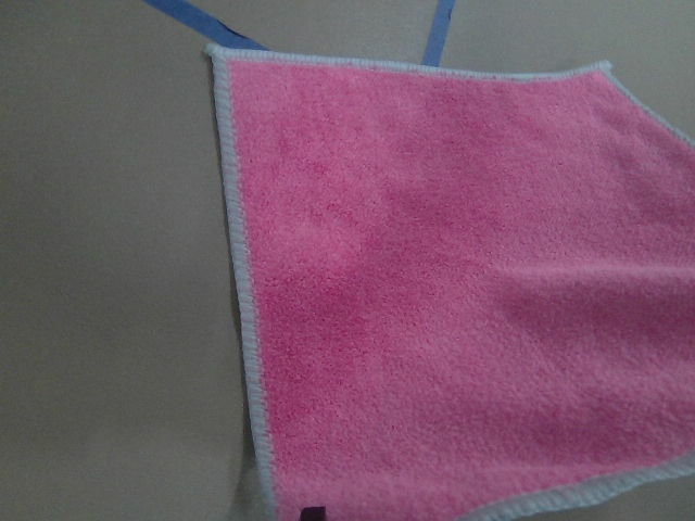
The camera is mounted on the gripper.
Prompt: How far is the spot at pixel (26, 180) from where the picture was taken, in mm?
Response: About 179 millimetres

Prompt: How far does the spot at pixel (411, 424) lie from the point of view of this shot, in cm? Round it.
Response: About 21 centimetres

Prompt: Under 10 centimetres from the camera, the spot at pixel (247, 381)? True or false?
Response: False

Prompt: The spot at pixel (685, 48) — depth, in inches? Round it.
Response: About 15 inches

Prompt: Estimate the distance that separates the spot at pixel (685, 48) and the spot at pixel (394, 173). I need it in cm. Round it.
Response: About 30 centimetres

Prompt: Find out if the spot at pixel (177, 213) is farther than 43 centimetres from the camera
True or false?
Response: False

